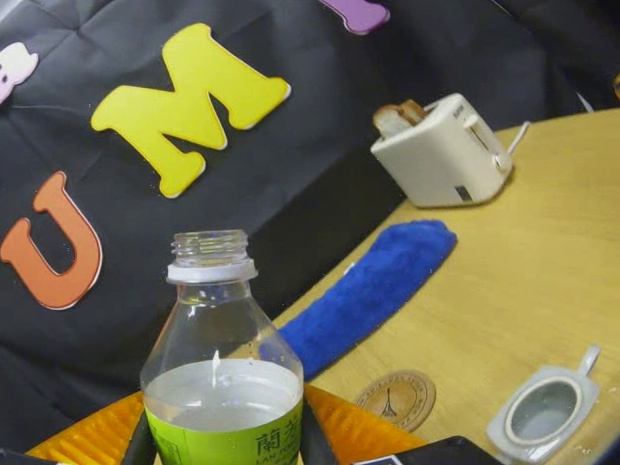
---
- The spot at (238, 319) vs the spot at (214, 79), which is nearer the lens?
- The spot at (238, 319).
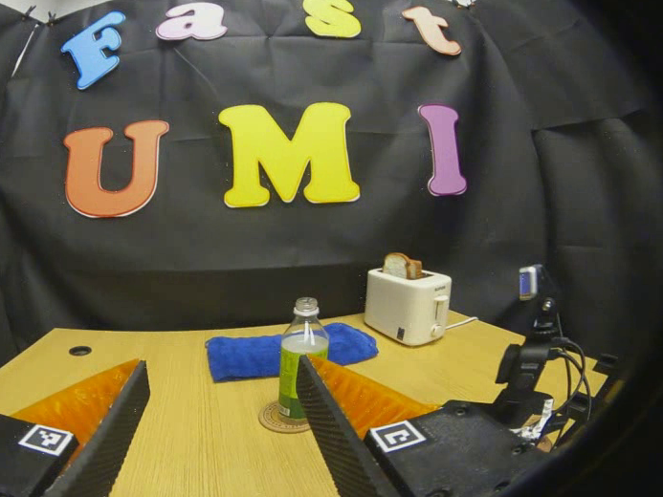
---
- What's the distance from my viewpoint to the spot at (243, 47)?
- Around 62.3 cm.
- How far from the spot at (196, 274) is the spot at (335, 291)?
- Around 33.5 cm.
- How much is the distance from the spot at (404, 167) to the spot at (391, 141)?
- Around 8.0 cm.
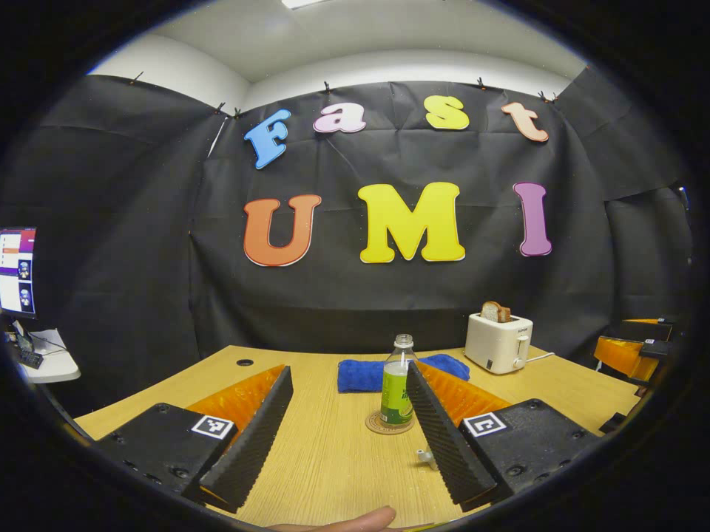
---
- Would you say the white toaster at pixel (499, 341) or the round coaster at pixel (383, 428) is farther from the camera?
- The white toaster.
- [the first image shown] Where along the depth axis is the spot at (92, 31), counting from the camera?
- Around 45.5 cm.
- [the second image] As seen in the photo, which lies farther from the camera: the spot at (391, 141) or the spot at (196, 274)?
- The spot at (391, 141).
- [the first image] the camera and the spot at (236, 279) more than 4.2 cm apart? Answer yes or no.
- Yes.
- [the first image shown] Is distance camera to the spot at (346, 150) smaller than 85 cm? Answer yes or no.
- Yes.
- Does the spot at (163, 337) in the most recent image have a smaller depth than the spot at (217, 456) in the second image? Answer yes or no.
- No.
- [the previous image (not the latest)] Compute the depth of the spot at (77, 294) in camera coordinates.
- Around 53.7 cm.
